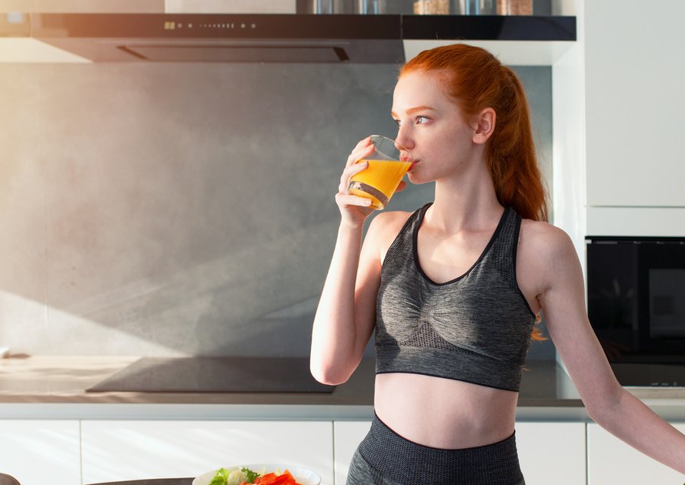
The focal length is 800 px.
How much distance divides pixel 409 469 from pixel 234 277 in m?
1.58

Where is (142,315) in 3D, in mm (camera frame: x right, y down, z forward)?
(-693, 255, 2827)

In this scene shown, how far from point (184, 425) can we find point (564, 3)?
1.63 m

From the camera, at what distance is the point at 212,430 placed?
7.08 ft

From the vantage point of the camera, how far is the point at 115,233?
283 centimetres

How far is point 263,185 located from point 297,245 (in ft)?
0.79

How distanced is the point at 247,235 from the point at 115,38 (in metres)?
0.79

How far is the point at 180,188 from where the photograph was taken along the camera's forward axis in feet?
9.26

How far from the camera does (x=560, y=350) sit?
4.34 ft

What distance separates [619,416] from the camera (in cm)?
122

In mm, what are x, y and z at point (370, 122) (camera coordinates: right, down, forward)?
(98, -408, 2753)

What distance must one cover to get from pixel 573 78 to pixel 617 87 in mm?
191

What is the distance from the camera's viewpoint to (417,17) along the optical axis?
2213mm

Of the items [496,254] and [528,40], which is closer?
[496,254]

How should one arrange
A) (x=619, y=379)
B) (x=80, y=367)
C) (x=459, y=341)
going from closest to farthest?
1. (x=459, y=341)
2. (x=619, y=379)
3. (x=80, y=367)

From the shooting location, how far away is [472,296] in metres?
1.35

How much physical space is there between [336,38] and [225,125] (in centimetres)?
70

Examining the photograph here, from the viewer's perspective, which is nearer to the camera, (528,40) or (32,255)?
(528,40)

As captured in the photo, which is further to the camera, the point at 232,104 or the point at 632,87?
the point at 232,104

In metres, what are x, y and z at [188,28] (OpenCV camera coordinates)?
(-0.42, -0.59, 2.29)

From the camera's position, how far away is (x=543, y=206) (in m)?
1.52

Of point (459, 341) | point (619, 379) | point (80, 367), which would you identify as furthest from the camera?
point (80, 367)

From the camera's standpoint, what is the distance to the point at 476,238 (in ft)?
4.69
